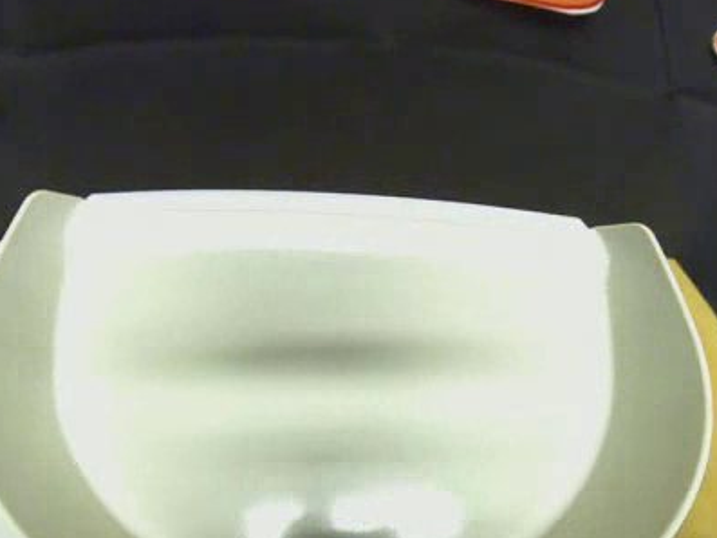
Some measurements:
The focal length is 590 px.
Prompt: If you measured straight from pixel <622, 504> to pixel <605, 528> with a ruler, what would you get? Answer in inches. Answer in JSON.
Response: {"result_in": 0.3}

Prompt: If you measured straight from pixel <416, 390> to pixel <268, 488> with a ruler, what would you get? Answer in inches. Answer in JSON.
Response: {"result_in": 2.1}

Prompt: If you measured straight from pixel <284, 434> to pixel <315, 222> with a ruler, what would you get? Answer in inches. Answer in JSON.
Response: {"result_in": 2.9}

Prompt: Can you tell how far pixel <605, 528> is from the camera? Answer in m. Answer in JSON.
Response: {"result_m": 0.124}

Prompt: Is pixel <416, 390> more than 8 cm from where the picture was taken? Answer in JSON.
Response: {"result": true}

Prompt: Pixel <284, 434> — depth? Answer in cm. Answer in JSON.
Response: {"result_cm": 15.3}

